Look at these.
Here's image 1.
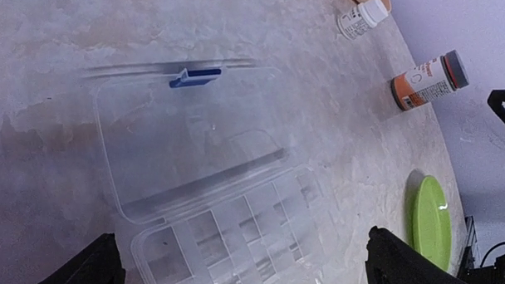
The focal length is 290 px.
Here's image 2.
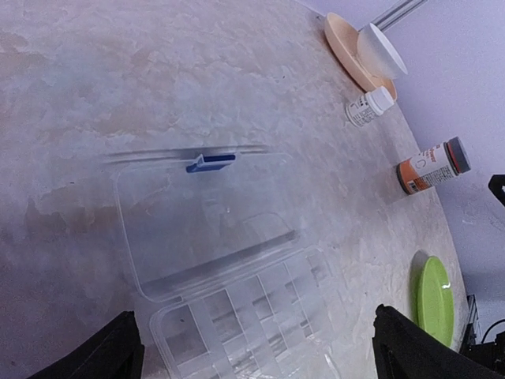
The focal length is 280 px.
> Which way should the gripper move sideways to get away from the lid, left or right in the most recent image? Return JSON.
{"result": "left"}
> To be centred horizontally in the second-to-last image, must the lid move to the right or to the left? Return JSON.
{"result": "left"}
